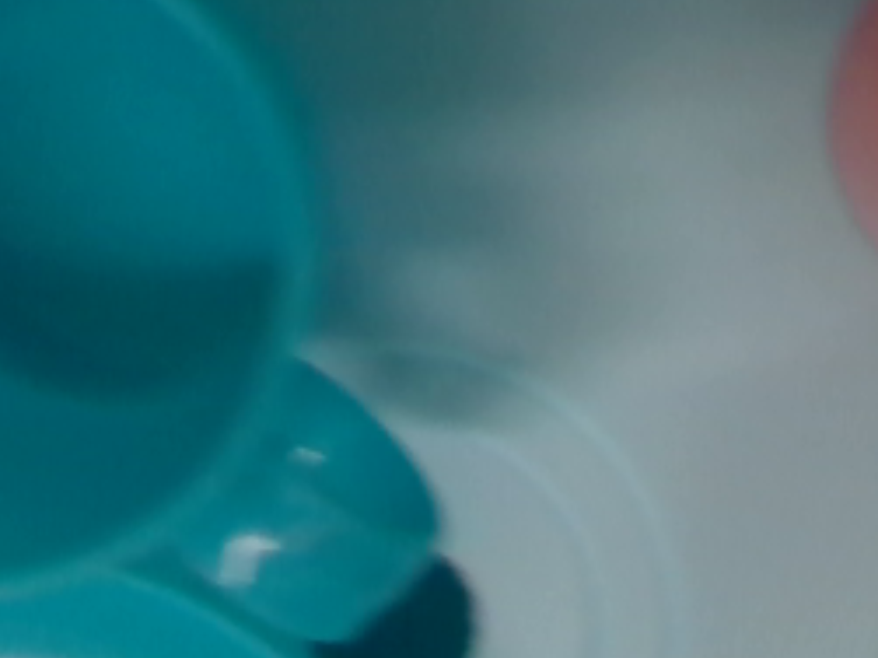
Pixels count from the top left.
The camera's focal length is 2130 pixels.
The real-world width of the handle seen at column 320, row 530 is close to 1.9 cm.
